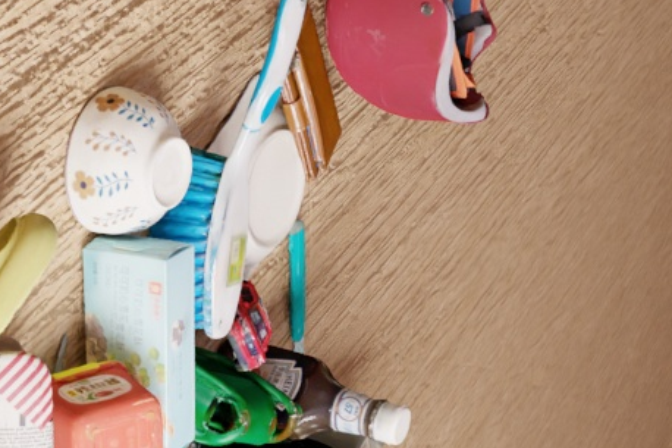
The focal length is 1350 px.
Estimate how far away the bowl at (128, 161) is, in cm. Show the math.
Edge pixels: (124, 86), (124, 235)
Actual span ≈ 11.3 cm
Span in pixels = 235 − 86 = 149 px
Depth = focal length × actual span ÷ span in pixels = 1350 × 11.3 ÷ 149 = 102.4 cm
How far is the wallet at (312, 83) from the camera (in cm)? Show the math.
Edge pixels: (308, 9), (316, 178)
Actual span ≈ 15.1 cm
Span in pixels = √((316 − 308)² + (178 − 9)²) = 169 px
Depth = focal length × actual span ÷ span in pixels = 1350 × 15.1 ÷ 169 = 120.6 cm
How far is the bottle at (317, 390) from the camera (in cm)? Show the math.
Edge pixels: (255, 358), (405, 440)
Actual span ≈ 15.7 cm
Span in pixels = √((405 − 255)² + (440 − 358)²) = 171 px
Depth = focal length × actual span ÷ span in pixels = 1350 × 15.7 ÷ 171 = 123.9 cm
